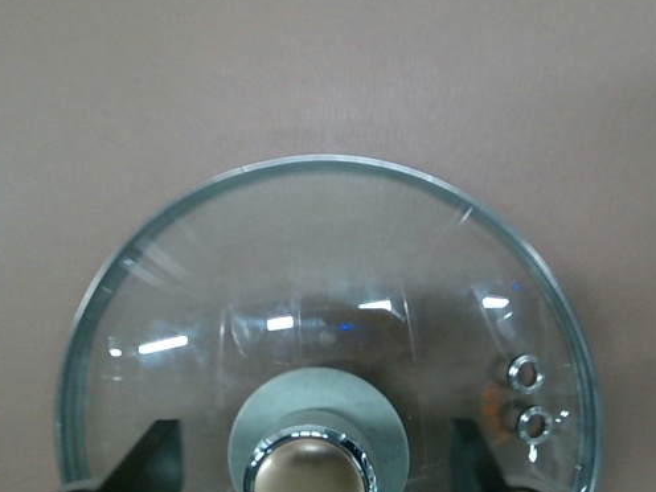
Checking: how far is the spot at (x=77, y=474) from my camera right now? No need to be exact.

232 mm

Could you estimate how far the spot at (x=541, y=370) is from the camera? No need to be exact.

216 mm

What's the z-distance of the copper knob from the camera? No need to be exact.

169 mm

